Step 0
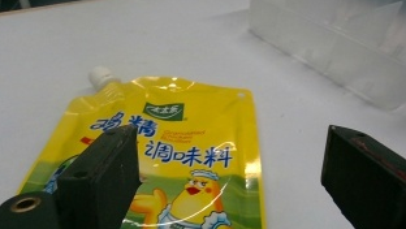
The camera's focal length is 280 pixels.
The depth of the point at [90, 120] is 32.5cm.
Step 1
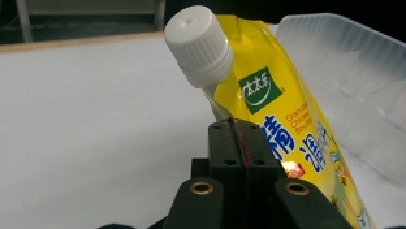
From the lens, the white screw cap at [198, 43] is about 13.2cm away.
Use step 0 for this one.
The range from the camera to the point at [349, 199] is 8.8cm.
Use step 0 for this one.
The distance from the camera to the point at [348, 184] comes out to 8.9cm.
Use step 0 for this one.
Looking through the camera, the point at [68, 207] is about 6.8cm away.
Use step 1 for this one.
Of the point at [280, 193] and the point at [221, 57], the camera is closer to the point at [280, 193].
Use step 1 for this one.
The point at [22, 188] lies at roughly 23.7cm from the camera.
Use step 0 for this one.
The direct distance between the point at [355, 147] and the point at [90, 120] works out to 29.7cm.
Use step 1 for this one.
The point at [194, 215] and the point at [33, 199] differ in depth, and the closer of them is the point at [194, 215].
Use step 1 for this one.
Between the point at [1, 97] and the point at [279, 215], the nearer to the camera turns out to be the point at [279, 215].
